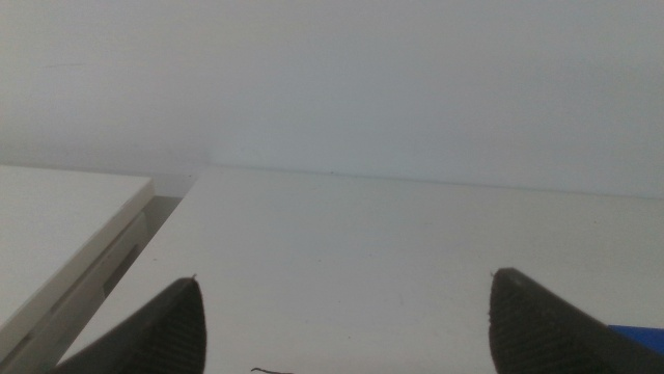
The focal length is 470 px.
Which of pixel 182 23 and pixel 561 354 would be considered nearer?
pixel 561 354

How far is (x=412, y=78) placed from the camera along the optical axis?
1.926 feet

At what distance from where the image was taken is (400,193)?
616 mm

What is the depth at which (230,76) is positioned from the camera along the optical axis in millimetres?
600

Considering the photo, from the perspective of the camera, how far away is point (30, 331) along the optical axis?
0.391 m

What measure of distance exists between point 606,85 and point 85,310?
2.107ft

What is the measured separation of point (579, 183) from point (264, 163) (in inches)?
17.05

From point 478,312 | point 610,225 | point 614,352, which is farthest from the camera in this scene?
point 610,225

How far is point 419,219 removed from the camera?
1.821 feet

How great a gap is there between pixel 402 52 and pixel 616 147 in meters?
0.311

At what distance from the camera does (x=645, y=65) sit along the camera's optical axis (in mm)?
569

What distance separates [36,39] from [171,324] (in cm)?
63.9

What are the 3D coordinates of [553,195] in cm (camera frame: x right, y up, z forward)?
(29.1, -0.9, 63.5)

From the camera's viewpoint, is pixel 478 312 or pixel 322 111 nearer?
pixel 478 312

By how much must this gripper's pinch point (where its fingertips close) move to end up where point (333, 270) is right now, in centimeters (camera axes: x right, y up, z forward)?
(-0.7, -5.0, 33.7)

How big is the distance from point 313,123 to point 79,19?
0.312 m

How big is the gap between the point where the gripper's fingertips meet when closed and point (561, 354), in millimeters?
50

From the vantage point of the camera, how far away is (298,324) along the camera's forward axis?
0.385 meters

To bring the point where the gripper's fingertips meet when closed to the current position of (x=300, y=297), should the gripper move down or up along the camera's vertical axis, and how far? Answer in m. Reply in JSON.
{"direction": "down", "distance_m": 0.067}

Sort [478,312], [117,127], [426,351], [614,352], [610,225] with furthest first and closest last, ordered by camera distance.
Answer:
[117,127] > [610,225] > [478,312] > [426,351] > [614,352]

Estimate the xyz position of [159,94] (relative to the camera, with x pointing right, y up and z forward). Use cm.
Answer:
(-23.2, 12.5, 61.6)

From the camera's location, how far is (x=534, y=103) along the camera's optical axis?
0.596 meters

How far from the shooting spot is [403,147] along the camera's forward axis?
24.78 inches

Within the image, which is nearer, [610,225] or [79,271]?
[79,271]

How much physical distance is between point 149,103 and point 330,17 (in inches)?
10.38

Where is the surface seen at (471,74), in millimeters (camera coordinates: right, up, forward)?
(166, 142, 582)

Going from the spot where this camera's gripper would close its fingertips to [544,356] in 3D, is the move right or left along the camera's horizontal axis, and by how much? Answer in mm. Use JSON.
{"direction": "right", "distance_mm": 36}
